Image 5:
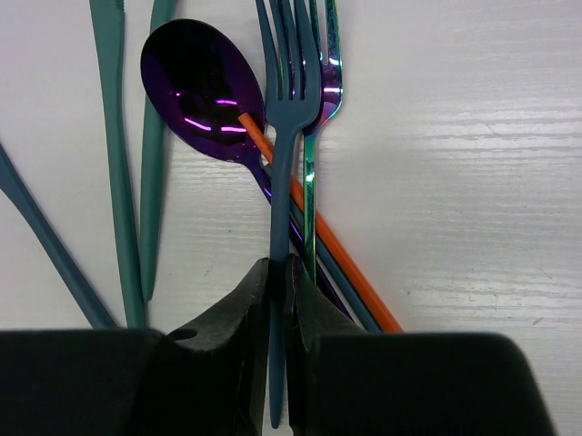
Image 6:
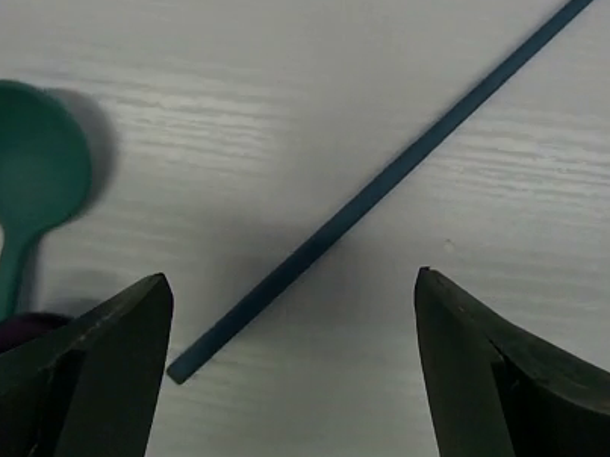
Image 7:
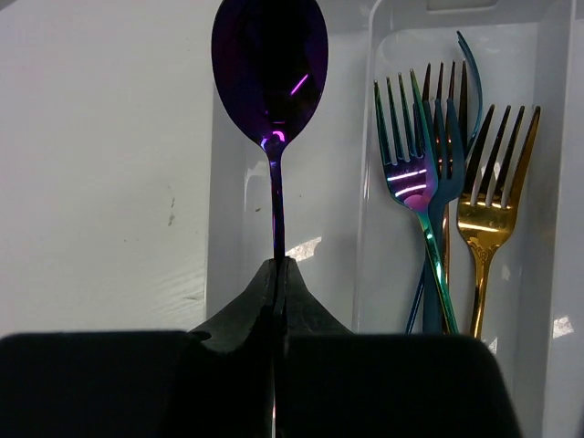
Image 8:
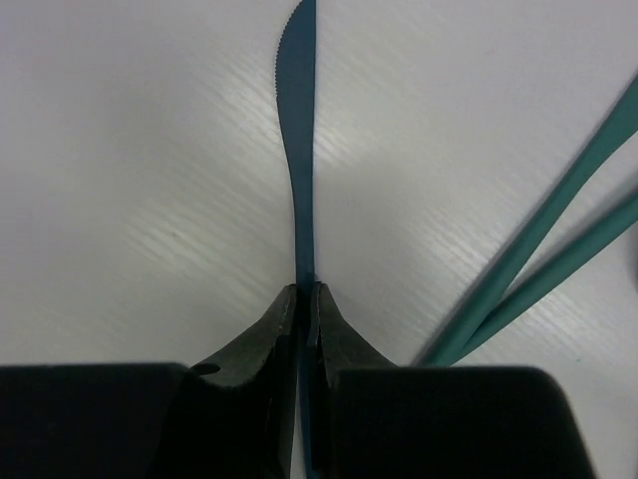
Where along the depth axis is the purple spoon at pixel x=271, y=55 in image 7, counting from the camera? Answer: Approx. 11.9 centimetres.
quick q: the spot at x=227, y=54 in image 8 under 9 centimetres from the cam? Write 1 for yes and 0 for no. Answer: 0
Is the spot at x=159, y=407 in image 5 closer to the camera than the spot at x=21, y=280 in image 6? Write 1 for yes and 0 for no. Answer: 1
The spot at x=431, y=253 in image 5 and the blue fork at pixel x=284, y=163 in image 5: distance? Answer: Approx. 6.8 centimetres.
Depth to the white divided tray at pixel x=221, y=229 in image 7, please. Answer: Approx. 21.6 centimetres.
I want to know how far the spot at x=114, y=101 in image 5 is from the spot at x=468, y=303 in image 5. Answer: Approx. 17.0 centimetres.
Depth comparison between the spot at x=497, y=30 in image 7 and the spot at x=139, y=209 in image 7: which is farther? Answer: The spot at x=139, y=209 in image 7.
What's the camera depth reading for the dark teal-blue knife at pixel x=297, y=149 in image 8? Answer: Approx. 14.0 centimetres.
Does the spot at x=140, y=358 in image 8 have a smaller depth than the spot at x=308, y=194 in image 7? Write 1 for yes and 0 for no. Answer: 1
